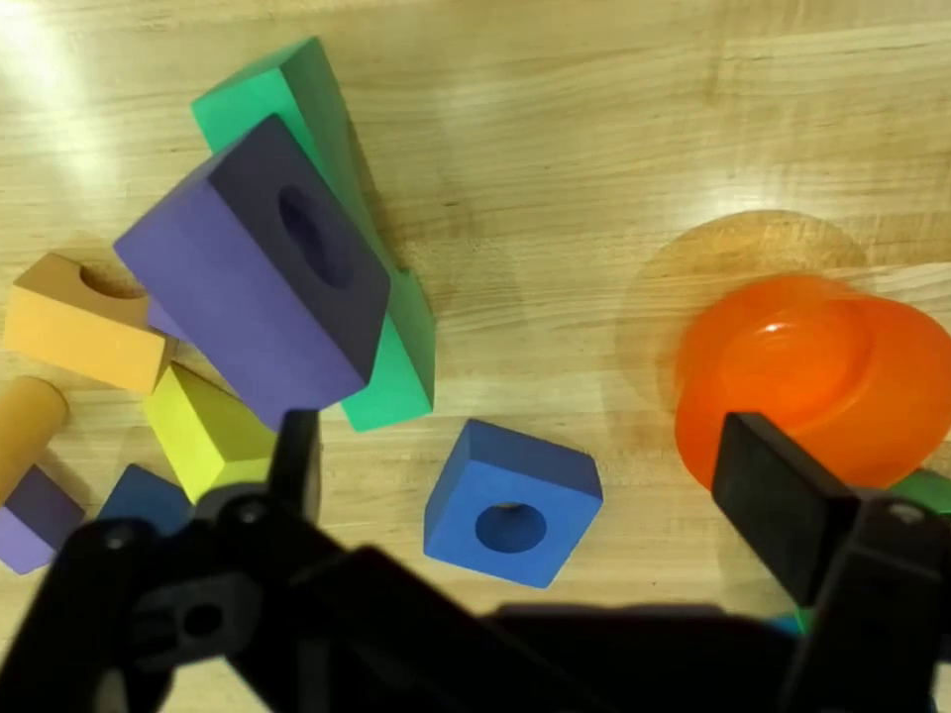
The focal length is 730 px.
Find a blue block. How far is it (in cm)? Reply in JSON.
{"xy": [518, 485], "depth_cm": 37.9}
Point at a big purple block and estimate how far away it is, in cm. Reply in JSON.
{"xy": [241, 297], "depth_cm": 20.0}
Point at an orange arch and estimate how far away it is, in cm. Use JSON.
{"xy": [83, 342], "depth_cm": 35.2}
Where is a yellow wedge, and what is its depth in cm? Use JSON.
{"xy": [207, 426], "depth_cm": 38.1}
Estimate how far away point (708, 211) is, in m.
0.333
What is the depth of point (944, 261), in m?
0.336
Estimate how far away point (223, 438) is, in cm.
38.2
